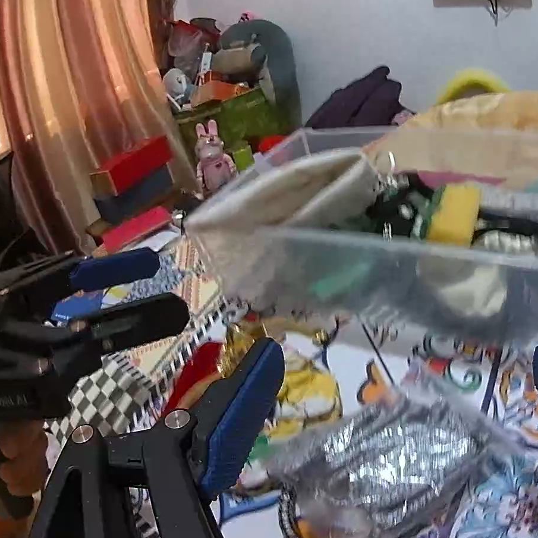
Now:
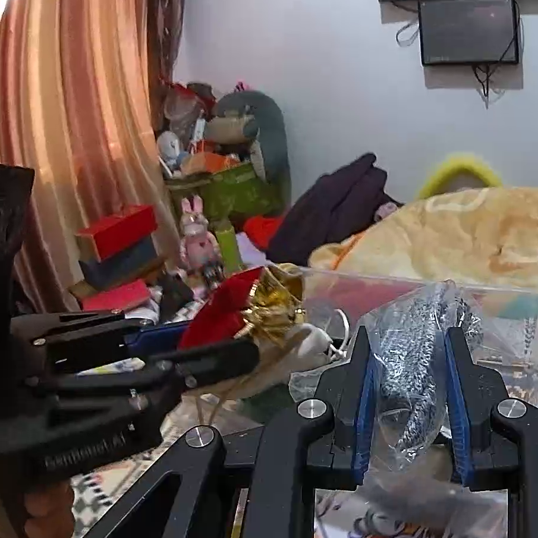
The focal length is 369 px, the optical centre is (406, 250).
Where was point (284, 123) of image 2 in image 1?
[292, 49]
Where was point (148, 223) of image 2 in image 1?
[162, 153]
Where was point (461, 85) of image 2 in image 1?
[469, 3]
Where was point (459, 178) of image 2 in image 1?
[470, 91]
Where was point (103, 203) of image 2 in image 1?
[112, 143]
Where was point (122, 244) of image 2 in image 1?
[137, 176]
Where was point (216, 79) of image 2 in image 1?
[219, 12]
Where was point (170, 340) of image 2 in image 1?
moved
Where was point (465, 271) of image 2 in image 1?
[485, 167]
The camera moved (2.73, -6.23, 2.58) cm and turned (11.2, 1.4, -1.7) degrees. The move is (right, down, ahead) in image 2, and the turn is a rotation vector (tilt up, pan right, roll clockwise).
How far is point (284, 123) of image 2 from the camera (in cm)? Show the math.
Same point in image 1: (292, 49)
Lens distortion: too large to triangulate
Depth by eye: about 174.0 cm
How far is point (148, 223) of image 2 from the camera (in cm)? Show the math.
Same point in image 1: (162, 153)
Lens distortion: too large to triangulate
Depth by eye: about 101.3 cm
